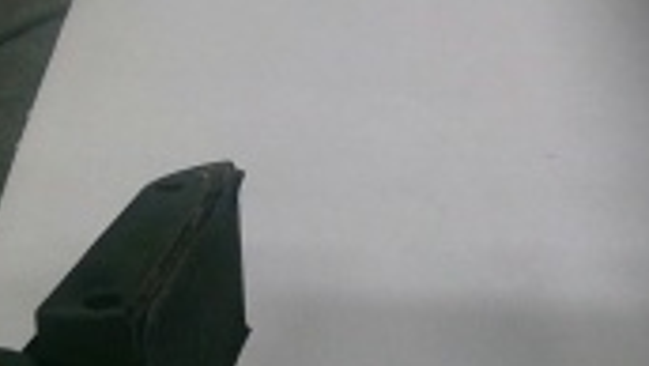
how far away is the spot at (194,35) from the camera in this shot 0.175 meters
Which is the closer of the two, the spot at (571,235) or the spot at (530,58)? the spot at (571,235)
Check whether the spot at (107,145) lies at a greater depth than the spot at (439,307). yes
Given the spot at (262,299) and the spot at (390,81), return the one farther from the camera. the spot at (390,81)
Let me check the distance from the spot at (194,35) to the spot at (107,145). 0.033 meters
